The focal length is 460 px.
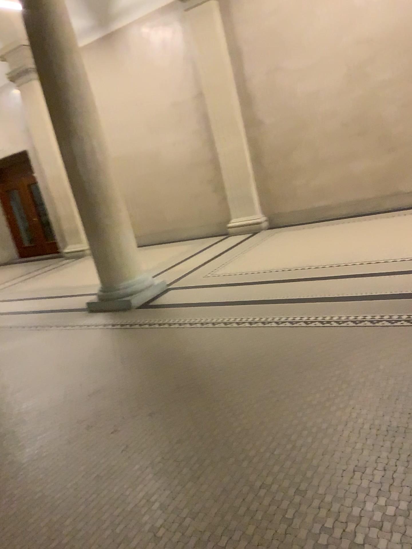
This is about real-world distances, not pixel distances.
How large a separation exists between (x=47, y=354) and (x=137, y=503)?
260cm

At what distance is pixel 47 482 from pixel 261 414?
46.2 inches

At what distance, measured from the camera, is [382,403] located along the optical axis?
2.35 meters

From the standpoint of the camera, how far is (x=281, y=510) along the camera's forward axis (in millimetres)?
1812

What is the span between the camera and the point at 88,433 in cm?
273

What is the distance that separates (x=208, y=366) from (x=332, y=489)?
1490 millimetres

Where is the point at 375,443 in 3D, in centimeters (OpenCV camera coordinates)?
(77, 79, 206)

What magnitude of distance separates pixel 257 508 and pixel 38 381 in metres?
2.43

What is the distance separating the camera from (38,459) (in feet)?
8.46

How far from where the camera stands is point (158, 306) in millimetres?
4930

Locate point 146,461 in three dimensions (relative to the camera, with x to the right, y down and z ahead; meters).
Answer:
(-0.30, 0.98, 2.33)

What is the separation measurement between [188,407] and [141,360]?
3.20ft

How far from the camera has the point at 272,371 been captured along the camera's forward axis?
117 inches

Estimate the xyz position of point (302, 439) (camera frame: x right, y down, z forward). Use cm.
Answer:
(47, 83, 221)

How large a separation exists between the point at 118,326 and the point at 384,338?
8.62ft

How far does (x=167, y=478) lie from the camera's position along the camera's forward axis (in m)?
2.16

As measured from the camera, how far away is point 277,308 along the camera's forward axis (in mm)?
4102

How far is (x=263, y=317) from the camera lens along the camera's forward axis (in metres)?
3.97
